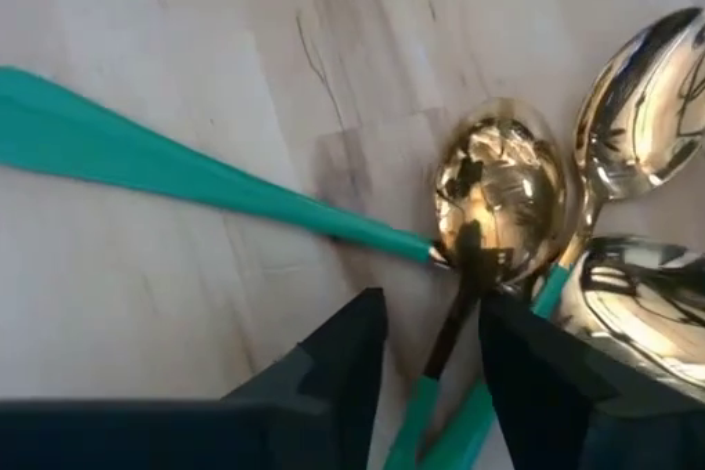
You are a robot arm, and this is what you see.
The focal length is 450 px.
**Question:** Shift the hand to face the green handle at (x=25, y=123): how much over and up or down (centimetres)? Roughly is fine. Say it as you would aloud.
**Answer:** left by nine centimetres, up by four centimetres

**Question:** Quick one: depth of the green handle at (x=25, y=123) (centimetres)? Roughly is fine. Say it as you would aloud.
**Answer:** ten centimetres

